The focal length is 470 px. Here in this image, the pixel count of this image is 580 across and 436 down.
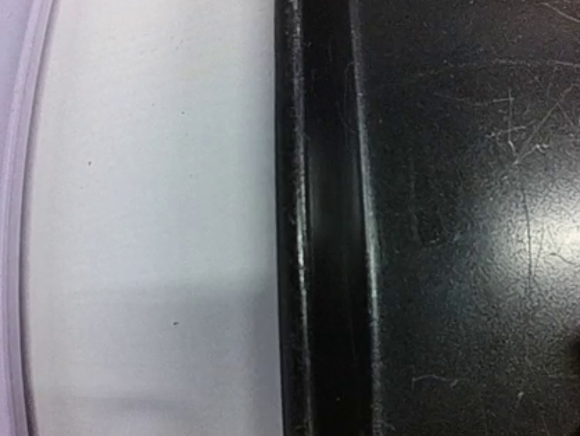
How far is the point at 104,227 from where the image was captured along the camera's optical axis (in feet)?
0.426

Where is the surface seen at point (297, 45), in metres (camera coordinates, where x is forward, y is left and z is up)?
(0.091, -0.001, 0.035)

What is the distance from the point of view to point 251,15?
0.424 ft

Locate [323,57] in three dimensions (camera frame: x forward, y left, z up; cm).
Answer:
(9.9, -0.7, 3.5)

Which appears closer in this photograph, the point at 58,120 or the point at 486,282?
the point at 486,282

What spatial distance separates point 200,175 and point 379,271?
0.054 m

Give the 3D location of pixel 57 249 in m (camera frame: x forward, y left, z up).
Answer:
(0.134, 0.071, -0.009)

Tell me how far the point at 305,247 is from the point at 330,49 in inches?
1.87

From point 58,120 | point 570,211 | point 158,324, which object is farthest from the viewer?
point 58,120

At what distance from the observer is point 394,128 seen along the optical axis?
0.106m

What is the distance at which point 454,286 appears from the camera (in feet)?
0.318

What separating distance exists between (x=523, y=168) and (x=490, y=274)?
0.99 inches

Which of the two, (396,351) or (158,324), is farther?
(158,324)

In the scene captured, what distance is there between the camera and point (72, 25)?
14.9cm

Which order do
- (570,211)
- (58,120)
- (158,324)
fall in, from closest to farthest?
(570,211) < (158,324) < (58,120)

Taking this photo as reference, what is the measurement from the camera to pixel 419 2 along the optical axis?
0.109 m

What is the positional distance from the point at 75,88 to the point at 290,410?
123mm

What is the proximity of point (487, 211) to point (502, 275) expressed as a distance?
0.047 feet

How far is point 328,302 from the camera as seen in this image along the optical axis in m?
0.088

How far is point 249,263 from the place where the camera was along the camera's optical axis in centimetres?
11.6

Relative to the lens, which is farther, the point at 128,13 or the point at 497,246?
the point at 128,13

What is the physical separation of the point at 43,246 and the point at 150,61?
6.6 centimetres

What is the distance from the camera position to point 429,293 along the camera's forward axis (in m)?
0.098
